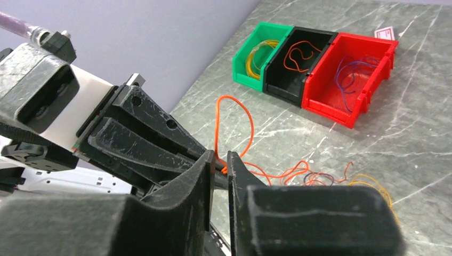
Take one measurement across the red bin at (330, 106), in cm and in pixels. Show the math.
Physical span ≈ 18.4 cm
Opposite edges: (323, 116), (374, 37)
Span in the image = √((374 − 323)² + (116 − 37)²) = 94 px
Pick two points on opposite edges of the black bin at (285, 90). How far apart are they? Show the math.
Physical span ≈ 18.4 cm
Opposite edges: (277, 98), (312, 29)
Span in the image = √((312 − 277)² + (98 − 29)²) = 77 px
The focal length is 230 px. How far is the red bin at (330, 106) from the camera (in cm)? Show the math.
Depth = focal length × physical span / span in the image = 230 × 18.4 / 94 = 45.0 cm
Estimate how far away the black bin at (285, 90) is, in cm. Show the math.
Depth = focal length × physical span / span in the image = 230 × 18.4 / 77 = 55.0 cm
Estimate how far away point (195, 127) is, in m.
0.728
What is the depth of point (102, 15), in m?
0.598
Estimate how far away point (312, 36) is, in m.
0.565
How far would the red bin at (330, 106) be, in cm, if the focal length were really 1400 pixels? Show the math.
Depth = focal length × physical span / span in the image = 1400 × 18.4 / 94 = 274.0 cm
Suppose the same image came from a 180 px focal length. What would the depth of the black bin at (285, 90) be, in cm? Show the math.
Depth = focal length × physical span / span in the image = 180 × 18.4 / 77 = 43.0 cm
